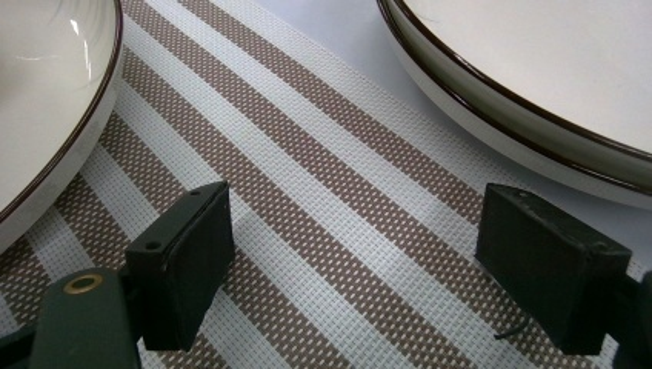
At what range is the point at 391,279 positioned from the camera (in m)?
0.098

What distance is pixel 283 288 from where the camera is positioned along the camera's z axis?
9.6cm

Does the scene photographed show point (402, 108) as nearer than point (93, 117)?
No

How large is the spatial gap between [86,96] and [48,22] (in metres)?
0.048

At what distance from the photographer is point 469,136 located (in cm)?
12.4

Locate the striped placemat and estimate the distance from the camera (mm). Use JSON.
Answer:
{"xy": [323, 208], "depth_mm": 109}

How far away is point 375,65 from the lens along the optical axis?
5.55 inches

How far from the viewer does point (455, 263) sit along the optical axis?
0.100 meters

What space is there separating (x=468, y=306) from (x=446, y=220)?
0.026 meters

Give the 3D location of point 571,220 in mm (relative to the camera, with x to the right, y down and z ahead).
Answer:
(49, 7, 66)

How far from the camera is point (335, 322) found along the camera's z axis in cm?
9.2

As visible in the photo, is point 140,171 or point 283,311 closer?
point 283,311

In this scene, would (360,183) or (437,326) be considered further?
(360,183)

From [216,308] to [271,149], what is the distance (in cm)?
5.5

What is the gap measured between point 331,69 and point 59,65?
107 mm

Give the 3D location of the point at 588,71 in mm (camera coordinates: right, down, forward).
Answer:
(101, -44, 128)

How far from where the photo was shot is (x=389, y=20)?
0.342 feet

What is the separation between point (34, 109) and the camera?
0.121 m
